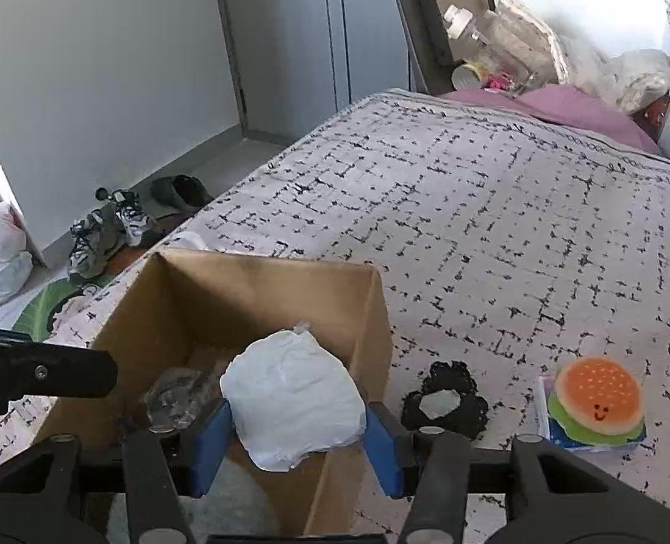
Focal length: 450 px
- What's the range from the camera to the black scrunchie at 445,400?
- 276 mm.
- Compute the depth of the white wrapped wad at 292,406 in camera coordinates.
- 132 mm.
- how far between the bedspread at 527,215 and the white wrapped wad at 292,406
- 394 mm.
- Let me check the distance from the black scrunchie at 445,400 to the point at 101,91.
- 1342 mm.
